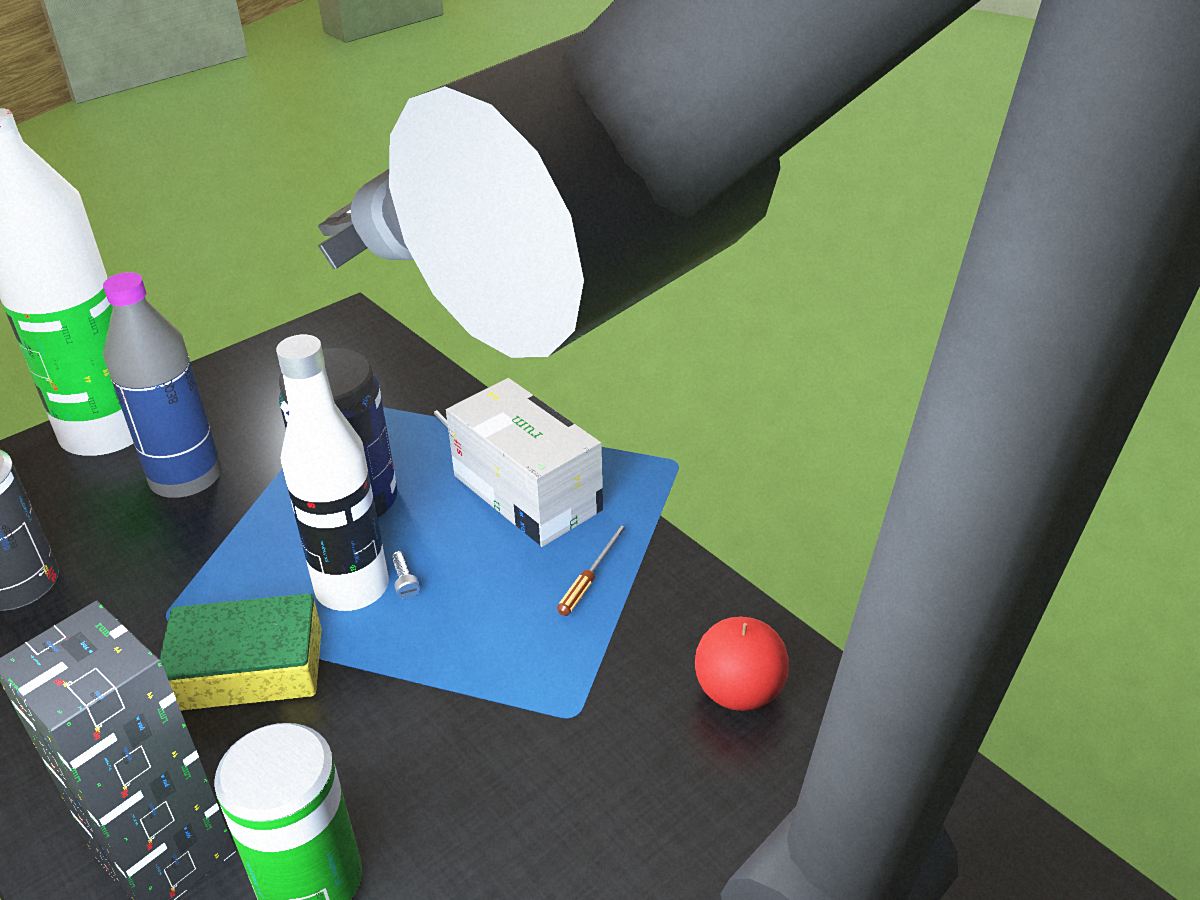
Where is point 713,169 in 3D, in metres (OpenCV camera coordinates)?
(0.033, -0.082, 0.340)

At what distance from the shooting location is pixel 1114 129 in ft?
0.98

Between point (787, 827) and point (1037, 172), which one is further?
point (787, 827)

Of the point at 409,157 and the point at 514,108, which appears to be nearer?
the point at 514,108

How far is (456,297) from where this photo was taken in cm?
38.7

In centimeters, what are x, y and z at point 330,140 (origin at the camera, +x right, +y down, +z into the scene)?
(-73.1, -84.0, 315.0)

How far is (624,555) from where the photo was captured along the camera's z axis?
37.77 inches

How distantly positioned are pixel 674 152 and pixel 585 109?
29 mm

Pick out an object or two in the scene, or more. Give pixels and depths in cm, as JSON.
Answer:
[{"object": "bottle", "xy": [329, 485], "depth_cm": 83.7}, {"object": "screwdriver", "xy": [584, 580], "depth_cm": 92.2}]

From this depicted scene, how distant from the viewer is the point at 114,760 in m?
0.64

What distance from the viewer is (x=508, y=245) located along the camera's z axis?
35.3 cm

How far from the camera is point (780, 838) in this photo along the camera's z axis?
618mm

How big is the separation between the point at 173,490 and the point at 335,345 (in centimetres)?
25.7

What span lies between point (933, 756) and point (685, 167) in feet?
0.92

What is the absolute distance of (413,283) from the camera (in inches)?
100.70

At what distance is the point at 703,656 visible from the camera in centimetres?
81.4

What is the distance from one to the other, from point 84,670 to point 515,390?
0.47 m

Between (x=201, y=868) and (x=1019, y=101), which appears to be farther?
(x=201, y=868)
